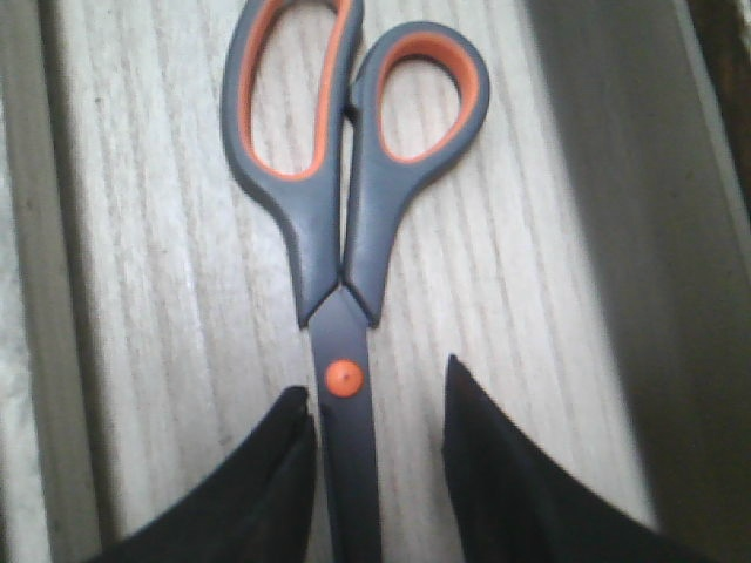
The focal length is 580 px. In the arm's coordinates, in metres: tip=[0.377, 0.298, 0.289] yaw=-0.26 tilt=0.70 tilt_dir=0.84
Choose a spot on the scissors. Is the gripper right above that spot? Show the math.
Scissors: at (337, 287)
Spot straight below the gripper: (334, 425)
Gap right in the image ≈ 0.000 m
Gap up in the image ≈ 0.037 m
Image right, in the arm's axes = (cos(yaw), sin(yaw)) = (cos(-0.26), sin(-0.26)) = (0.966, -0.257)
Image up, in the arm's axes = (-sin(yaw), cos(yaw)) = (0.257, 0.966)
Move = gap right × image right + gap up × image up = 0.000 × (0.966, -0.257) + 0.037 × (0.257, 0.966) = (0.010, 0.036) m
Target = tip + move = (0.377, 0.298) + (0.010, 0.036) = (0.387, 0.334) m
Distance to move = √(0.010² + 0.036²) = 0.037 m
Lined up (within 0.02 m)? 0.037 ≥ 0.02, so no
